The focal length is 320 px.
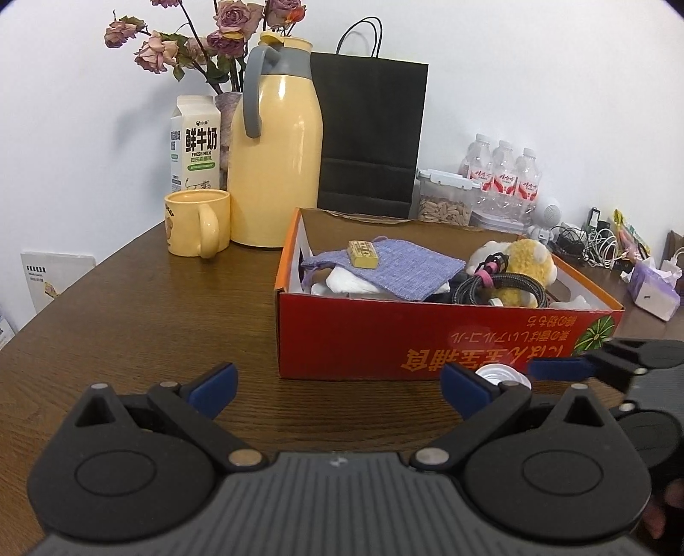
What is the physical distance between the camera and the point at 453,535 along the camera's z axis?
3.7 cm

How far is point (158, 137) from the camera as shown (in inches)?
23.25

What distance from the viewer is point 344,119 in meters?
0.51

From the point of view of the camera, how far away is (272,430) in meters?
0.18

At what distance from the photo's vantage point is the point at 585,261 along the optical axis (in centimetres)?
62.7

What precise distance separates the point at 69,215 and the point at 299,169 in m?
0.76

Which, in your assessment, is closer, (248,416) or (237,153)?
(248,416)

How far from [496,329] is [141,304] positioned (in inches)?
12.80

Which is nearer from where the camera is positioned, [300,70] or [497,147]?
[300,70]

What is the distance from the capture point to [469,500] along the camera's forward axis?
45mm

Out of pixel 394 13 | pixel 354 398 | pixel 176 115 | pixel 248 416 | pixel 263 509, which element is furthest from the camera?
pixel 394 13

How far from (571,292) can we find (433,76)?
51.8cm

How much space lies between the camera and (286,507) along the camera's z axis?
45 mm

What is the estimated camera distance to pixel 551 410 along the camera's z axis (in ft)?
0.25

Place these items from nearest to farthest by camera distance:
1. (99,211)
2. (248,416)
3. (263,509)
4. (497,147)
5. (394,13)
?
1. (263,509)
2. (248,416)
3. (394,13)
4. (497,147)
5. (99,211)

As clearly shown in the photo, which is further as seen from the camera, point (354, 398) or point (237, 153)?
point (237, 153)

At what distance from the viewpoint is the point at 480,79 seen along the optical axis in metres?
0.54

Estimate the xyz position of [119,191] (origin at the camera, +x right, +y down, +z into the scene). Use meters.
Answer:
(-0.556, -0.237, 0.638)

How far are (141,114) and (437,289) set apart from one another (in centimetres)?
74.5

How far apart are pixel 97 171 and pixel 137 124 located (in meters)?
0.18

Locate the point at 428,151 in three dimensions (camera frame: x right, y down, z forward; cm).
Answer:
(19.0, -28.9, 62.5)

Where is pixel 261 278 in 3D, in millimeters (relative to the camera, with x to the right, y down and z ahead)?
(-90, -8, 361)

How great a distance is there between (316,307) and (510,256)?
22.9 cm
